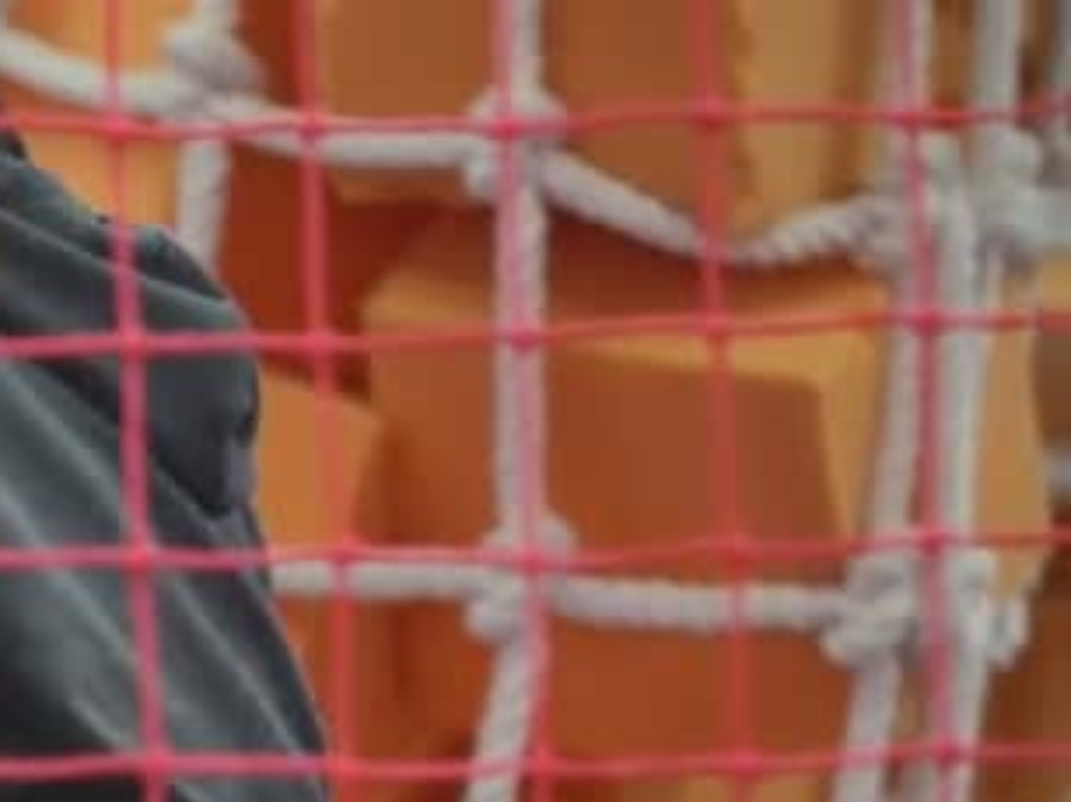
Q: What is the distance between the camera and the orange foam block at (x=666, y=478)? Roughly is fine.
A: 8 ft
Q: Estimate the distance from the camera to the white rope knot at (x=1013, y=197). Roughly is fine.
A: 8 ft
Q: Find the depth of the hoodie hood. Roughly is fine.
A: 7 ft
